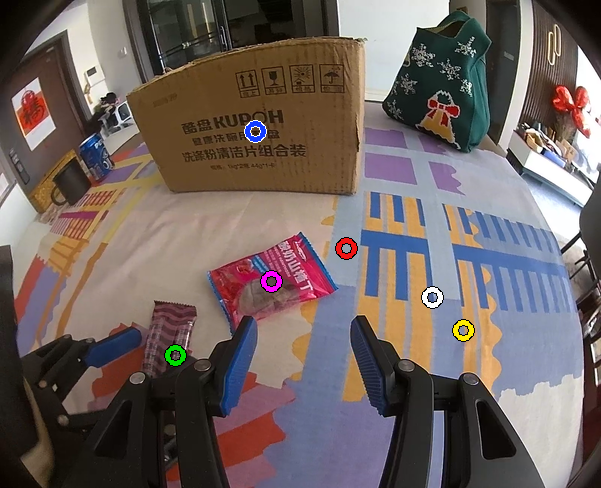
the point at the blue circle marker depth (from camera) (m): 0.172
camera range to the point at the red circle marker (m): 0.184
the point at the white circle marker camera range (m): 0.152
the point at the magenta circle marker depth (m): 0.156
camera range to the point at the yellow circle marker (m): 0.133
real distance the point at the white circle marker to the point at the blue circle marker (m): 0.193
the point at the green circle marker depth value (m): 0.134
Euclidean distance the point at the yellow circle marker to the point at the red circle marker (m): 0.114
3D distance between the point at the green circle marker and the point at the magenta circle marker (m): 0.087
